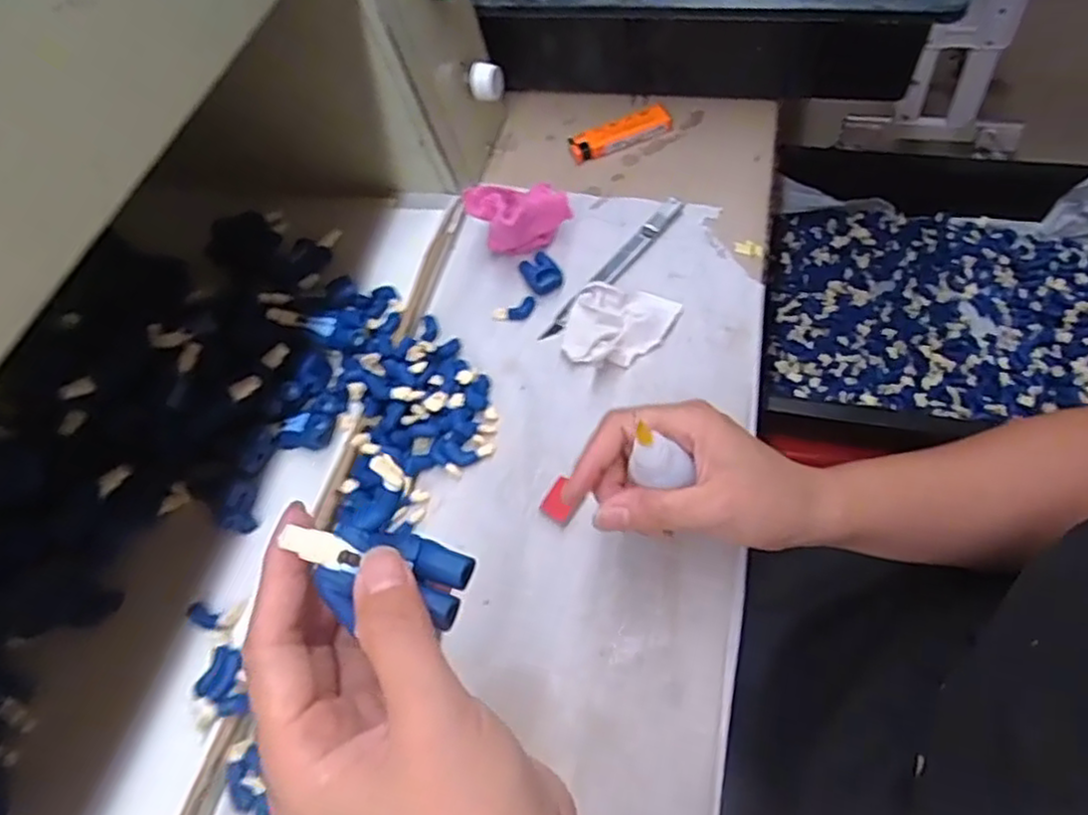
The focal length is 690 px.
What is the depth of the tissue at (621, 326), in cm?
43.9
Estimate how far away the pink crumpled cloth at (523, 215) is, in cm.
48.3
